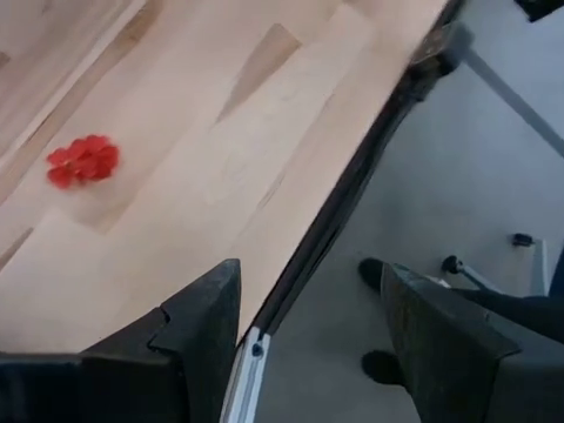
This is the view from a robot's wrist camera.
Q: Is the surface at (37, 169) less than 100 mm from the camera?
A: no
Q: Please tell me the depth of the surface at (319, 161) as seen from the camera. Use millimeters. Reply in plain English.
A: The picture puts the surface at (319, 161) at a depth of 362 mm.
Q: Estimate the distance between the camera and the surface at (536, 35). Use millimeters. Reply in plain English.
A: In camera coordinates, the surface at (536, 35) has a depth of 1654 mm.
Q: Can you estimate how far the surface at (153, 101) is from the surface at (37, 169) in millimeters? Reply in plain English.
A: As the crow flies, the surface at (37, 169) to the surface at (153, 101) is 103 mm.
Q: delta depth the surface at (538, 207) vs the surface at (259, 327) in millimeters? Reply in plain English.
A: Compared with the surface at (259, 327), the surface at (538, 207) is farther from the lens by 1246 mm.
